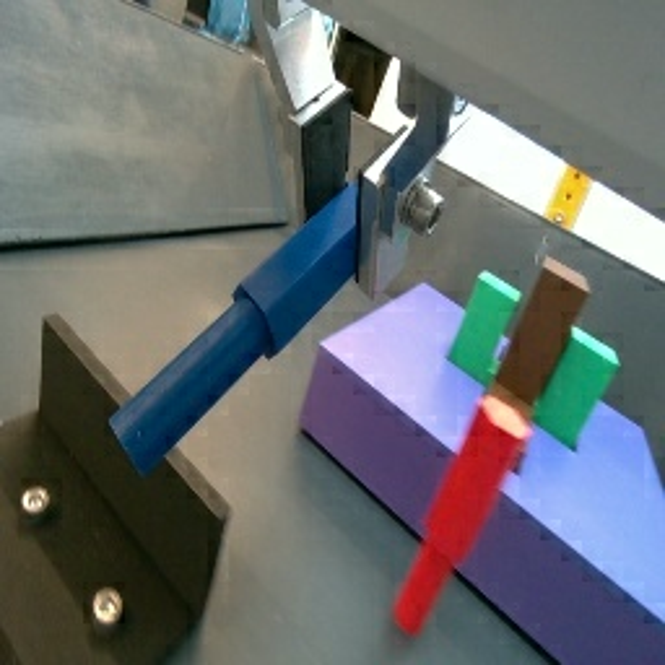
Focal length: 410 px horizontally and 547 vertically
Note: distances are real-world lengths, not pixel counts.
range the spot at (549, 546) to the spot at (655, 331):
33.5cm.
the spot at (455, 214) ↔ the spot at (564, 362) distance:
26.7cm.
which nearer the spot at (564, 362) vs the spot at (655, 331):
The spot at (564, 362).
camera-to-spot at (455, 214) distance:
51.6cm.
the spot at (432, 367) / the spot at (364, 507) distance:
9.6cm.
